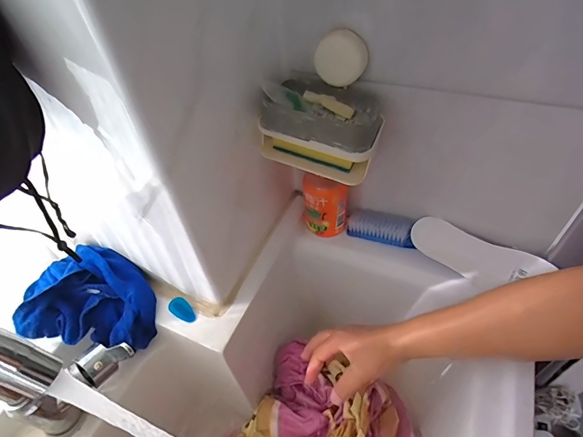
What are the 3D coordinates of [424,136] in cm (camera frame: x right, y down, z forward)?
(16.5, -10.2, 44.3)

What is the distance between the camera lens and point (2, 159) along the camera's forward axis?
25.0 cm

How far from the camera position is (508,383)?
370 millimetres

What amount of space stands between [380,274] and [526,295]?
0.206 meters

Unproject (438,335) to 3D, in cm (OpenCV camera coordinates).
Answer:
(15.4, 12.2, 37.0)

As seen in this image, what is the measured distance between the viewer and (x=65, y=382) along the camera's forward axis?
20.5 cm

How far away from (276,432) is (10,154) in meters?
0.433

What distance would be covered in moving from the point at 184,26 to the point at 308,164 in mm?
194

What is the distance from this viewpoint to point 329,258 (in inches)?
21.72

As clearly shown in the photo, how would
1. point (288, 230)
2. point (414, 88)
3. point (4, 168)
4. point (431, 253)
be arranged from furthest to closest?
point (288, 230)
point (431, 253)
point (414, 88)
point (4, 168)

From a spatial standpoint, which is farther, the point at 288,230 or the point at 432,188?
the point at 288,230

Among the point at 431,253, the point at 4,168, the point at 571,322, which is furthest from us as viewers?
the point at 431,253

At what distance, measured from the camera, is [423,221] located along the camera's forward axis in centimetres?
50.0

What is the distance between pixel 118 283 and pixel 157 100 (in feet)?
0.857

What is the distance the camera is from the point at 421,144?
0.453 metres

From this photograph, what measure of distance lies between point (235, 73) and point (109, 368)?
1.169ft

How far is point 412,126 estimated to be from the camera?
1.432 feet

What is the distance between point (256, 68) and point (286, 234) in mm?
264

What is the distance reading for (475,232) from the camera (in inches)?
19.28

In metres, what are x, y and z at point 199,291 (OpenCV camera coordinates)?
(-0.115, 0.091, 0.444)

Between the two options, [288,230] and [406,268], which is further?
[288,230]

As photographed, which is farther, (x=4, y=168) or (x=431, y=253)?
(x=431, y=253)

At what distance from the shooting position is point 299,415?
1.557 feet
